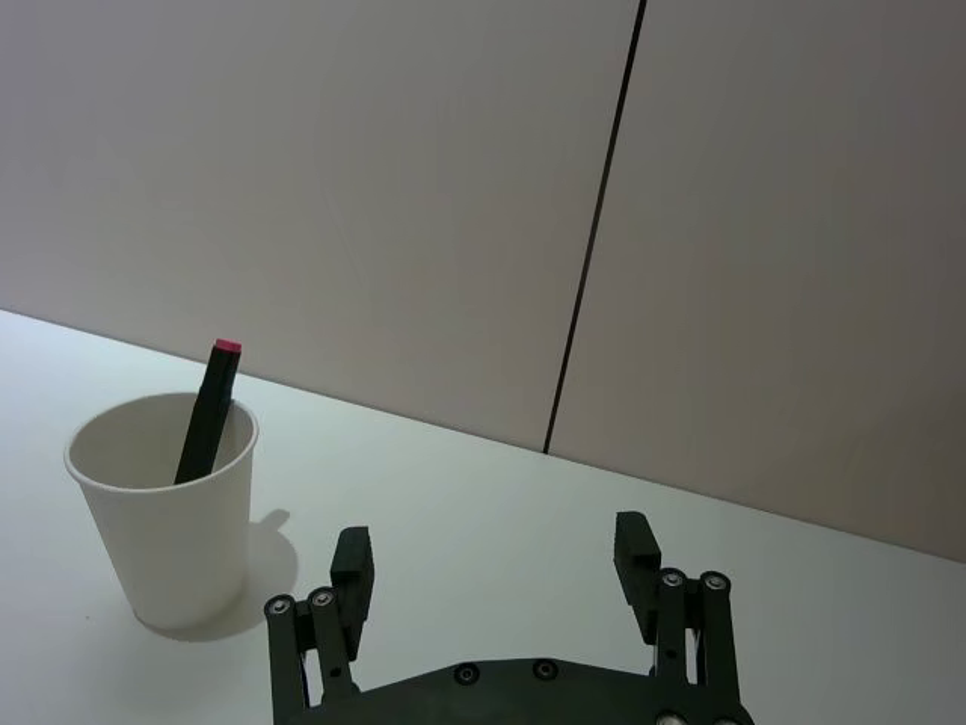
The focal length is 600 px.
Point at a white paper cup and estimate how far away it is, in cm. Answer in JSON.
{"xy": [175, 539], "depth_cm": 29.4}
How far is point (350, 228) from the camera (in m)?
0.482
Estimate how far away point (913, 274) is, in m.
0.380
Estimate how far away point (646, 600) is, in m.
0.152
